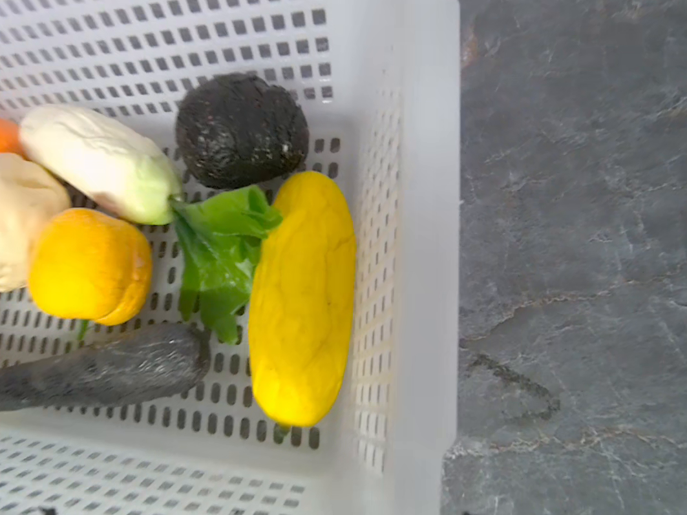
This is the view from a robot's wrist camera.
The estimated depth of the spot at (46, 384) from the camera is 21.0 cm.
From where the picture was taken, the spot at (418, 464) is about 12.5 cm away.
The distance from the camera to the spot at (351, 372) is 20.5 cm.
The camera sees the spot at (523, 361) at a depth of 23.1 cm.
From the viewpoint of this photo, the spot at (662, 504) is 20.9 cm away.
